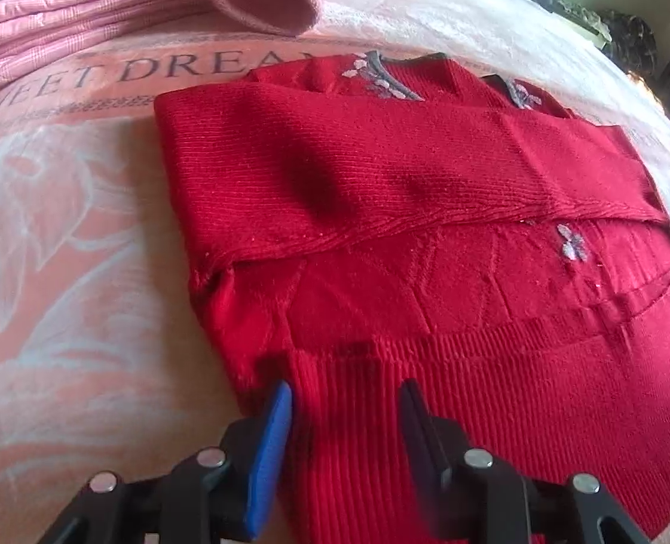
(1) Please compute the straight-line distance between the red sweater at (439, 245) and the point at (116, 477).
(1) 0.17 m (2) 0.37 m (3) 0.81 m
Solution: 1
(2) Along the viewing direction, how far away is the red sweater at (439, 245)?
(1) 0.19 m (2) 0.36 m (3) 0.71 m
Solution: 1
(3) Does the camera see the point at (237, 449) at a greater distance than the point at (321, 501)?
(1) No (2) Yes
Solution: 1
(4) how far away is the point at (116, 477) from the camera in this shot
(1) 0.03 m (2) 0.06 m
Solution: 2
